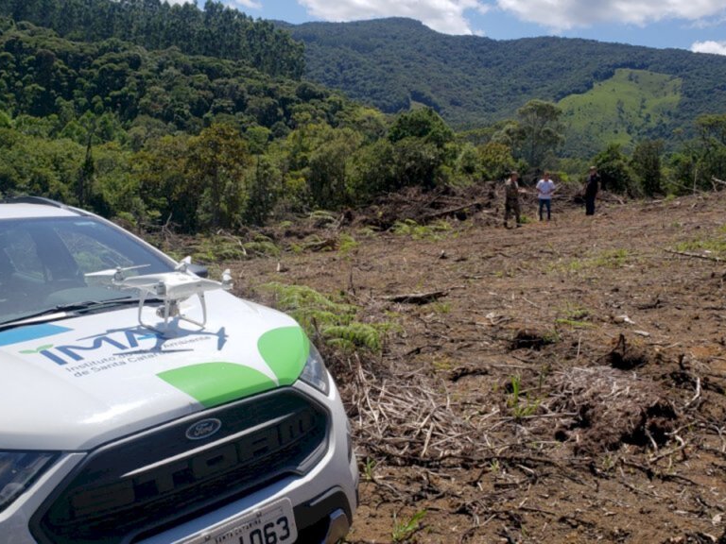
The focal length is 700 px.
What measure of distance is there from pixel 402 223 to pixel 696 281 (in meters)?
10.4

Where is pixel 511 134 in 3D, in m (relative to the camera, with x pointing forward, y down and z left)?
(53.82, -10.59, -11.45)

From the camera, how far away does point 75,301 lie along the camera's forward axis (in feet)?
10.7

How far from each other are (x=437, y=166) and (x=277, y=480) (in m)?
23.2

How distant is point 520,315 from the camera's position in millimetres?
7041

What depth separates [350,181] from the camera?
1051 inches

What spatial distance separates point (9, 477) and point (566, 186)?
2327 centimetres

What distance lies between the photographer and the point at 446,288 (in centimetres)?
886

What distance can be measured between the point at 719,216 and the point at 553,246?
3468 millimetres

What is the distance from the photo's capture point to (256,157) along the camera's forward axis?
31.4 metres

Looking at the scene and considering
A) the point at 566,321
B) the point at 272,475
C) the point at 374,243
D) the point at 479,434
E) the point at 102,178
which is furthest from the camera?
the point at 102,178

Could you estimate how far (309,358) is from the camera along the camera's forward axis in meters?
3.01

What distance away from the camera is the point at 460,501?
12.2ft

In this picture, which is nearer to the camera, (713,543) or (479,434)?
(713,543)

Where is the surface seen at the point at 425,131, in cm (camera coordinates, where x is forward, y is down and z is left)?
(2934, -590, -264)

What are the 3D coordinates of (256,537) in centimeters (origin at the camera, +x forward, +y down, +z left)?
(238, 91, 36)

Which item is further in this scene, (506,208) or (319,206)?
(319,206)

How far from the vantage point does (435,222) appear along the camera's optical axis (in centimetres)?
1855

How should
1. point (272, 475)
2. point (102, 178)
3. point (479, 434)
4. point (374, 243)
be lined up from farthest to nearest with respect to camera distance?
point (102, 178) → point (374, 243) → point (479, 434) → point (272, 475)

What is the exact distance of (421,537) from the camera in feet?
11.3

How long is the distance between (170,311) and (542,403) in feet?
8.89

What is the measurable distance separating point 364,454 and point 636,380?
6.50 ft

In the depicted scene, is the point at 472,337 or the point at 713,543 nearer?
the point at 713,543
